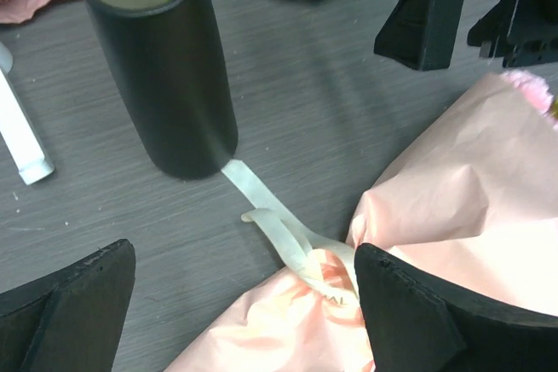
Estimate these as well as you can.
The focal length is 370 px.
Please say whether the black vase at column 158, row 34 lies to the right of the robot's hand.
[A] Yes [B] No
[B] No
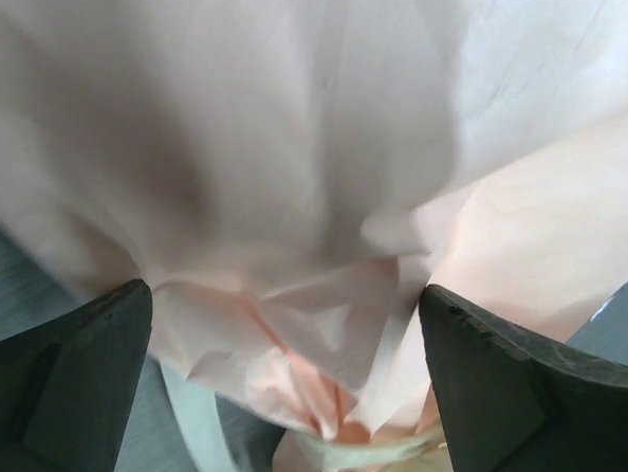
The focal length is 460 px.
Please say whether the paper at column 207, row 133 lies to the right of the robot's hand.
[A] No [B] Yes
[A] No
